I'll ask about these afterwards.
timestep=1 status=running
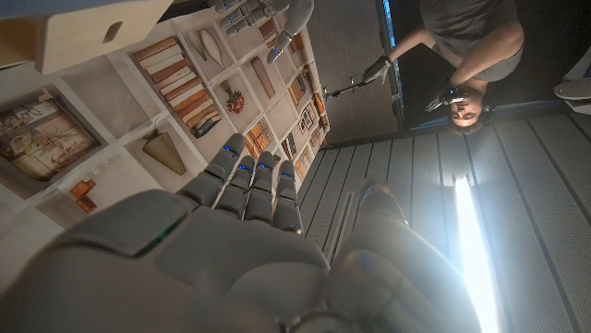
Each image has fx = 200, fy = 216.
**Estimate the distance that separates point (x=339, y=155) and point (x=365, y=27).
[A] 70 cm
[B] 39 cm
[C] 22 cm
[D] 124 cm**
D

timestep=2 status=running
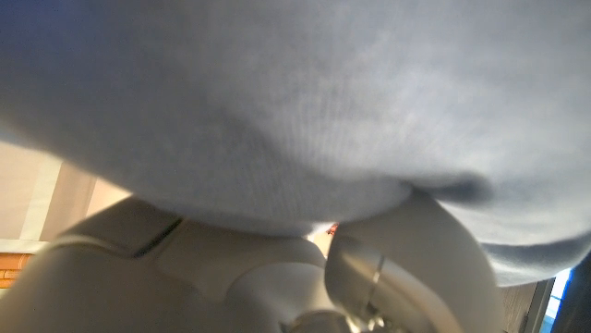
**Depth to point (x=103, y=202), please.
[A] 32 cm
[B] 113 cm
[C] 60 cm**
A

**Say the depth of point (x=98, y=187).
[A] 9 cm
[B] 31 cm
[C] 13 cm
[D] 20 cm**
B

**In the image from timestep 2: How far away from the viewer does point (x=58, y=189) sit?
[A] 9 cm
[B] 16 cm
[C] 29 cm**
C

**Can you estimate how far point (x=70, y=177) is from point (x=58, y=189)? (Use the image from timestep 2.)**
2 cm

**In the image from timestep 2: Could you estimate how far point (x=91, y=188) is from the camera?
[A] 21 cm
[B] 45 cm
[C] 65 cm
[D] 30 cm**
D

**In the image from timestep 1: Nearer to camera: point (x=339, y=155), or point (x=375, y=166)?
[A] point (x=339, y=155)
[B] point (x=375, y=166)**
B

